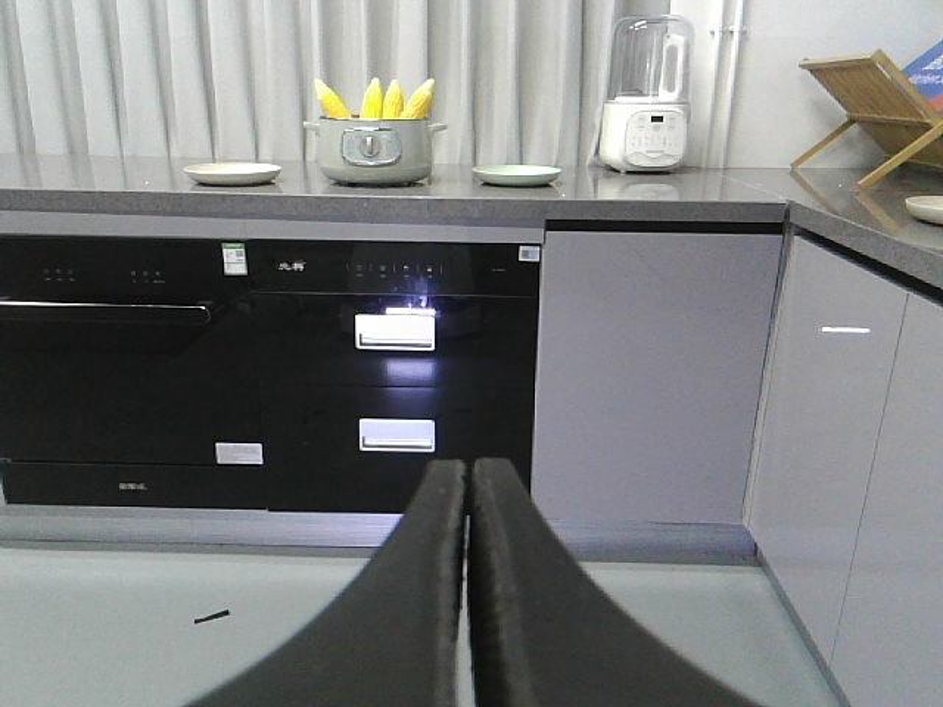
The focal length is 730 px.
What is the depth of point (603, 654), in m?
0.067
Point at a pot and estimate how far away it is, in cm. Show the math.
Location: (358, 150)
Edge pixels: (316, 150), (430, 153)
Apparent span = sqrt((430 - 316)**2 + (153 - 150)**2) = 114 px
Real span ~ 23.6 cm
Depth = focal length * real span / apparent span = 730 * 23.6 / 114 = 151.1 cm
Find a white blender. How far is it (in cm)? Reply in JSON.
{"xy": [643, 133], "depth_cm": 175.4}
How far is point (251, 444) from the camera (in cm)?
159.4
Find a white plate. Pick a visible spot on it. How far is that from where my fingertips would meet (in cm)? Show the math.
Where the fingertips would meet: at (473, 513), depth ~ 12.0 cm
White plate: at (214, 173), depth ~ 148.7 cm
Ahead = object depth - fingertip depth = 148.7 - 12.0 = 136.7 cm
Right of the fingertips ~ -52.4 cm
Down from the fingertips ~ -35.2 cm
Distance = sqrt(ahead**2 + right**2 + down**2) = sqrt(136.7**2 + (-52.4)**2 + (-35.2)**2) = 150.6 cm
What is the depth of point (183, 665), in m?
1.349
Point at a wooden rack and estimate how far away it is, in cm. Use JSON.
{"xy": [878, 99], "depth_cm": 159.7}
